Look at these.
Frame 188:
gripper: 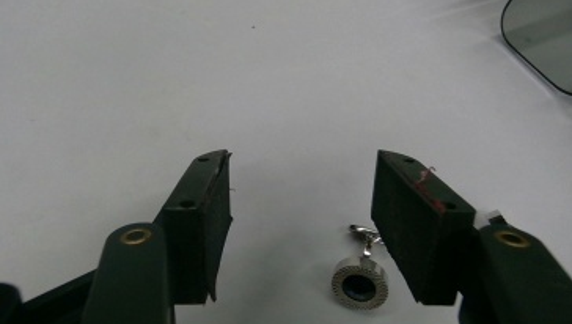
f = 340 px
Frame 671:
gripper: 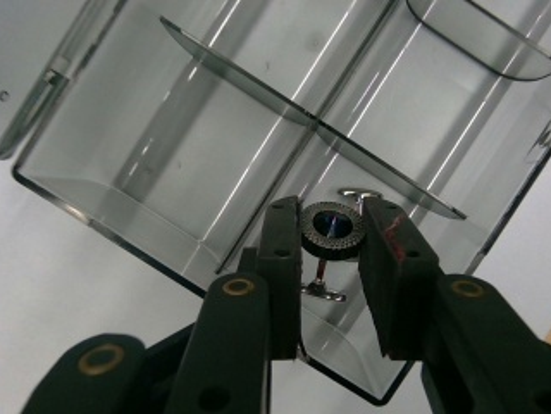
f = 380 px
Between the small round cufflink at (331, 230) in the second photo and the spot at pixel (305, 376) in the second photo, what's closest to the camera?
the small round cufflink at (331, 230) in the second photo
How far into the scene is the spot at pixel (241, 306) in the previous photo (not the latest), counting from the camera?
approximately 118 mm
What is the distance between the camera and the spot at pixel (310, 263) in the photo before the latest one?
approximately 126 mm
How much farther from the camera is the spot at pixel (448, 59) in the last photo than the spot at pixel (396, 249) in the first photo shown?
51 mm
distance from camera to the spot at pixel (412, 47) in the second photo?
approximately 141 mm
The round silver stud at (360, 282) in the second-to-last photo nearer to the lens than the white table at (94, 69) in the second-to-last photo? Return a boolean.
true
